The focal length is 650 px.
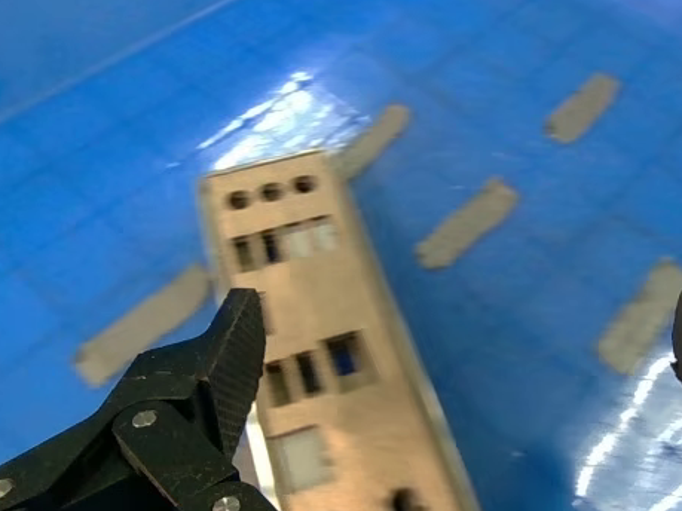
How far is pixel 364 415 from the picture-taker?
6.68 inches

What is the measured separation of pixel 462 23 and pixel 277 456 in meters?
0.215

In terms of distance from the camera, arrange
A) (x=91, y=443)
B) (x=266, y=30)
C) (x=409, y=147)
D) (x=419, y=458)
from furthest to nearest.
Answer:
(x=266, y=30) → (x=409, y=147) → (x=419, y=458) → (x=91, y=443)

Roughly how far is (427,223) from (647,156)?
3.69 inches

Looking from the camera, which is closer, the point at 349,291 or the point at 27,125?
the point at 349,291

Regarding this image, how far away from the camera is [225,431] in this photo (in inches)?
4.93

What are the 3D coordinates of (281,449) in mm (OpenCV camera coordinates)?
(-15, 49, 167)

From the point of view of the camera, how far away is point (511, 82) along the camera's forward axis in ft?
0.881

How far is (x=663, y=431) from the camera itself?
0.577ft

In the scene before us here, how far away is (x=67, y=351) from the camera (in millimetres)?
204

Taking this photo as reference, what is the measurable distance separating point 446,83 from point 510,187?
0.062 m

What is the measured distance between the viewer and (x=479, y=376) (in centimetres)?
19.0

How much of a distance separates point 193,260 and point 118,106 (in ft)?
0.282

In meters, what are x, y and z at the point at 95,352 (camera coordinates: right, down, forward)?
(-0.073, 0.029, 0.204)

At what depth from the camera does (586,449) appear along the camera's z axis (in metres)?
0.175

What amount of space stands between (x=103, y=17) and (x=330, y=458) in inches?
7.96

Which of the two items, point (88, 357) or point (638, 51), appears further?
point (638, 51)

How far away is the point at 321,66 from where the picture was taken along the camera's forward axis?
0.914 feet

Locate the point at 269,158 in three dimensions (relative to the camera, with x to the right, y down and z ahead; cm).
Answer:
(-2.6, -3.6, 24.9)

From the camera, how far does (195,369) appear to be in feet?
0.404

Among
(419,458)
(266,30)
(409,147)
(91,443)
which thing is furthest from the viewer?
(266,30)

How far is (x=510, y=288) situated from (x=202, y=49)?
17.1cm

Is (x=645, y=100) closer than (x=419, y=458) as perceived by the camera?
No
